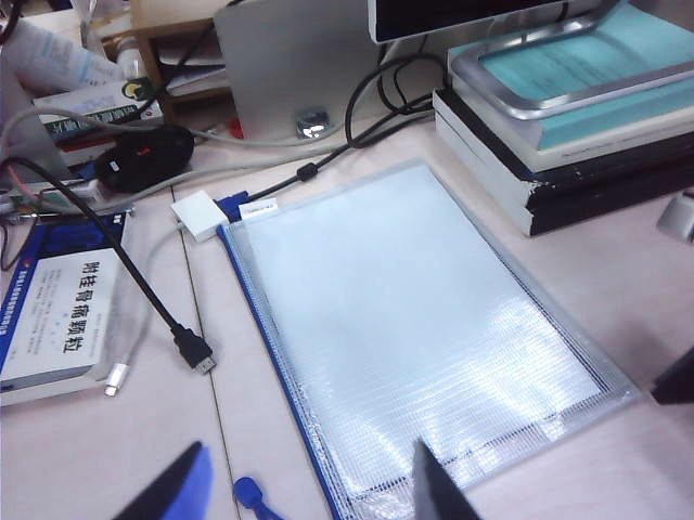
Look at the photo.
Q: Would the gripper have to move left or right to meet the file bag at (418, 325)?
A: Right.
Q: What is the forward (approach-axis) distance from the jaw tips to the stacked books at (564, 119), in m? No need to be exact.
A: 0.40 metres.
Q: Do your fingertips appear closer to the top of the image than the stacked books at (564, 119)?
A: No.
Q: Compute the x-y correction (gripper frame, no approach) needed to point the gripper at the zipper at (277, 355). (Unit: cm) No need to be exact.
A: Left by 6 centimetres, down by 19 centimetres.
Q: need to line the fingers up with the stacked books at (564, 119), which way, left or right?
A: Right.
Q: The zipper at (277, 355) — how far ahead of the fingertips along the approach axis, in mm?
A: 254 millimetres.
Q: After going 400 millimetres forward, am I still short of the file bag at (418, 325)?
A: No.
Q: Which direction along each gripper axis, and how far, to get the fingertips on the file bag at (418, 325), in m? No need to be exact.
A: Right by 0.06 metres, down by 0.17 metres, forward by 0.28 metres.
